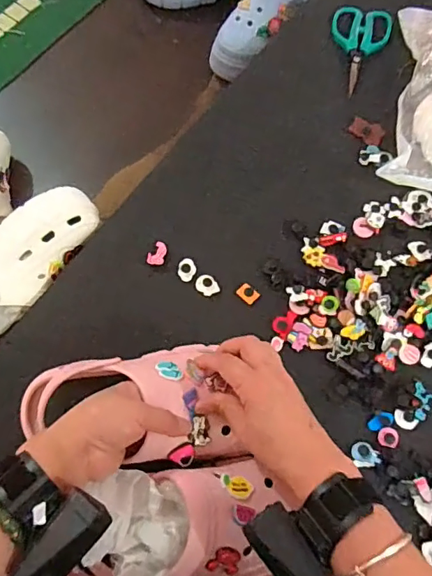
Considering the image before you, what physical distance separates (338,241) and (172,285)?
0.690 feet

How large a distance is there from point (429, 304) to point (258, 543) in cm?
34.4

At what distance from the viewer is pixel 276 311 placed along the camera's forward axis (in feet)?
1.949

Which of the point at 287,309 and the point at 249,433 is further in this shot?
the point at 287,309

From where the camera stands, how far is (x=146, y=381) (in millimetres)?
463

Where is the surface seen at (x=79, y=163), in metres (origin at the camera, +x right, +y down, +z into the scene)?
(-0.220, -0.201, 0.798)

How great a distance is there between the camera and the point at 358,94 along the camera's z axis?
702 millimetres

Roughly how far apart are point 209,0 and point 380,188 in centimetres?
48.4

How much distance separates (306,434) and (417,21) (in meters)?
0.586

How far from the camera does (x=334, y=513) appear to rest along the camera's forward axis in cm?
37.2

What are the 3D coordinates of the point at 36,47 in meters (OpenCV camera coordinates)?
(-0.310, -0.416, 0.852)

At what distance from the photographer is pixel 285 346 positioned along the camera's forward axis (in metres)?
0.583

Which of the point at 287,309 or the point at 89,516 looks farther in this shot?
the point at 287,309

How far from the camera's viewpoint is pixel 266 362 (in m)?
0.447

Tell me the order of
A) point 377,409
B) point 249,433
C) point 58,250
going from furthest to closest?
point 58,250 > point 377,409 > point 249,433

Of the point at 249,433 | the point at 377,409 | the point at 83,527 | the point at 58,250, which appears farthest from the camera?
the point at 58,250

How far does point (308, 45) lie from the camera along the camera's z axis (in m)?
0.732

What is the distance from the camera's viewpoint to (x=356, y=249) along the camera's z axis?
620mm

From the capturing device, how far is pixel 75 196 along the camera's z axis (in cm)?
63.9

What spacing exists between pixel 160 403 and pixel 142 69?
0.615 m

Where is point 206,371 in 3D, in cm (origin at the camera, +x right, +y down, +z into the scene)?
(-0.9, 8.0, 48.3)

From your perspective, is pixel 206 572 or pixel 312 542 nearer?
pixel 312 542

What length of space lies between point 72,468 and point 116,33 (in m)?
0.750
